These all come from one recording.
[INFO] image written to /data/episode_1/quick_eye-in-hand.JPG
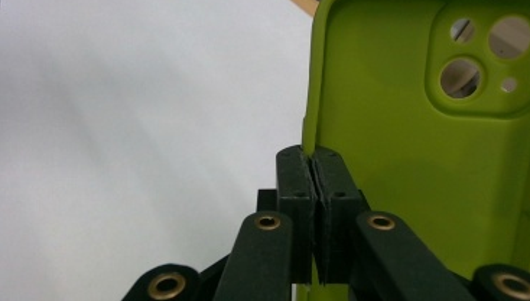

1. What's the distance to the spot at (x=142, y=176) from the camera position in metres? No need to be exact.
0.22 metres
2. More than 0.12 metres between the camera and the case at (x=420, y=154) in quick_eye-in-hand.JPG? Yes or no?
no
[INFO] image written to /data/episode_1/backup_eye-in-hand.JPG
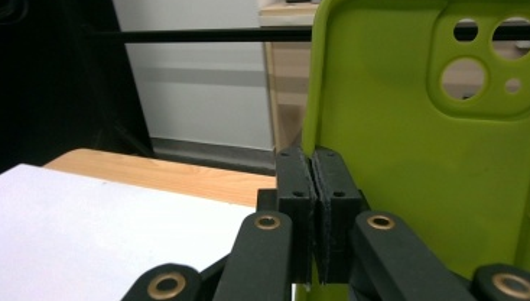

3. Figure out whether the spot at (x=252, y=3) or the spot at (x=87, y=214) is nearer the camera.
the spot at (x=87, y=214)
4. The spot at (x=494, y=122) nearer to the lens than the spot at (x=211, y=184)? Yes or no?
yes
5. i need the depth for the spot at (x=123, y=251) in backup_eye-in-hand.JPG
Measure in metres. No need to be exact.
0.35 metres
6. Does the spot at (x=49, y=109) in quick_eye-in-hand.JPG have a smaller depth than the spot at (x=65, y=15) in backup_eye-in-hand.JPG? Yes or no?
yes
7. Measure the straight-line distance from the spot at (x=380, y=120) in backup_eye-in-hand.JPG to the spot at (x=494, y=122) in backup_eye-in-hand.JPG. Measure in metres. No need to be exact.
0.04 metres
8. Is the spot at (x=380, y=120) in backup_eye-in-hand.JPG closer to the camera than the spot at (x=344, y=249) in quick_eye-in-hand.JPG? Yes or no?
no
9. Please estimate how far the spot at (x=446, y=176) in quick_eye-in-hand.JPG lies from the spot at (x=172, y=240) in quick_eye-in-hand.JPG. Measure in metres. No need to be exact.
0.16 metres
